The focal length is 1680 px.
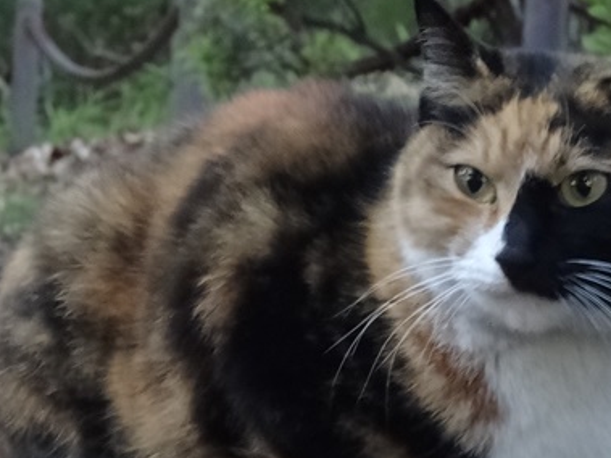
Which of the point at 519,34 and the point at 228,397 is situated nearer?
the point at 228,397

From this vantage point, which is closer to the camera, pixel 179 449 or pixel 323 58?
pixel 179 449

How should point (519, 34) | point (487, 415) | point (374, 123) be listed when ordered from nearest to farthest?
point (487, 415) → point (374, 123) → point (519, 34)

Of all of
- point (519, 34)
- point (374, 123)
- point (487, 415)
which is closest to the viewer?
point (487, 415)

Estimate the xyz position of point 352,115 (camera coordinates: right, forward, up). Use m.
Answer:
(0.09, 3.39, 0.23)

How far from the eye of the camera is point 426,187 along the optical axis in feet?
9.59

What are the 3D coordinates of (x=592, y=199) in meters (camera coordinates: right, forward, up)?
(0.48, 2.81, 0.05)

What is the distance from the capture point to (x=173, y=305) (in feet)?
10.2

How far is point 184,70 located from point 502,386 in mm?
6218

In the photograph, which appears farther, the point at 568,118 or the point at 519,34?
the point at 519,34

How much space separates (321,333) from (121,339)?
19.8 inches

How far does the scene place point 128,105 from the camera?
499 inches

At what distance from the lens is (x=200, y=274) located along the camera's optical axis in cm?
307

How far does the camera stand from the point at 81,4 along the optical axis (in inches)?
621

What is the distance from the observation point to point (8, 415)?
3.43 meters

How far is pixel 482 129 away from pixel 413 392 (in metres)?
0.47

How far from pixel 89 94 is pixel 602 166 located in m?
10.9

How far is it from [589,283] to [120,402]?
3.17 ft

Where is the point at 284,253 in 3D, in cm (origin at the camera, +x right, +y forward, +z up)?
(-4, 304, -5)

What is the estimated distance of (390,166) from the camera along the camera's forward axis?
10.3 ft

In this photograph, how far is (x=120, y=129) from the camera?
38.1 ft

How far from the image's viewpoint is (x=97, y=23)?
15.8m

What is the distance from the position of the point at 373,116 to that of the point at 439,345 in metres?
0.69
